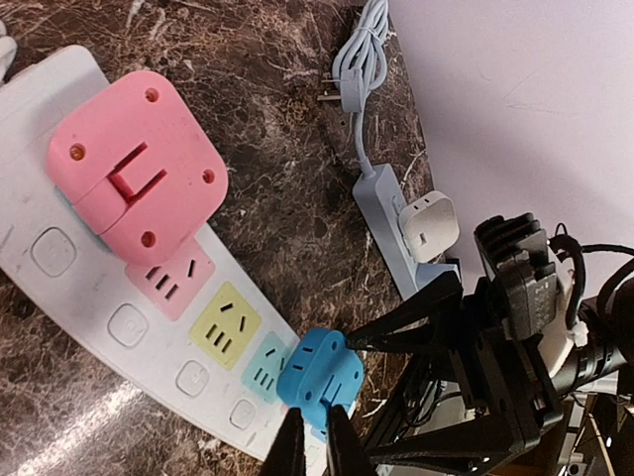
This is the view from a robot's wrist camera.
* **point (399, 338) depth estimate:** 8.4 in.
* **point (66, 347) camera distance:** 4.8 in.
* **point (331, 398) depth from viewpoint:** 7.8 in.
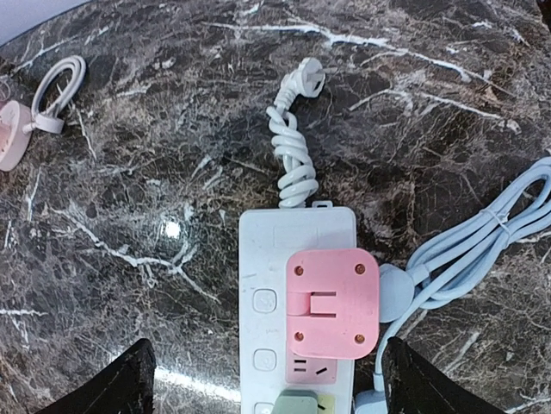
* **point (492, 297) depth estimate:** 7.1 in.
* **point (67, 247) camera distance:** 10.4 in.
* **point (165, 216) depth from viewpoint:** 9.6 in.
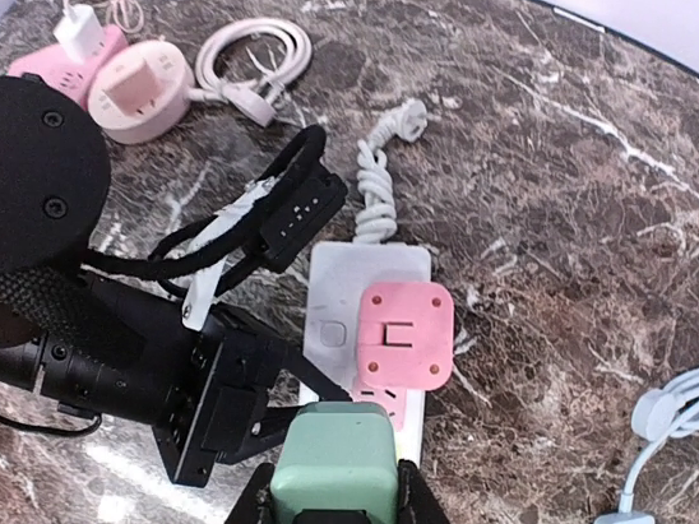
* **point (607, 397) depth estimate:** 11.0 in.
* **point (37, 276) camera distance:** 3.1 in.
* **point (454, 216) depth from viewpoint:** 12.6 in.
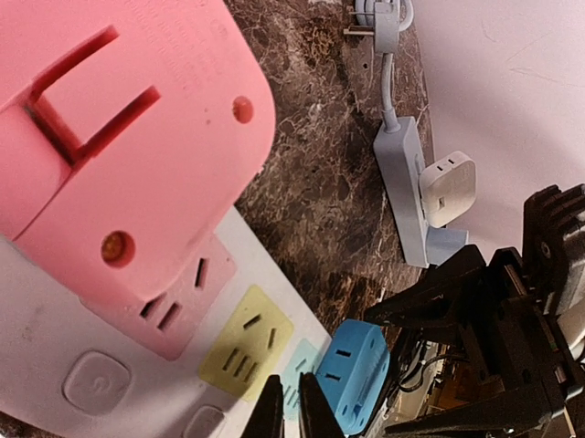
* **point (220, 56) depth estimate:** 2.1 in.
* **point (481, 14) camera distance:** 12.8 in.
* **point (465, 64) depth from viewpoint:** 15.0 in.
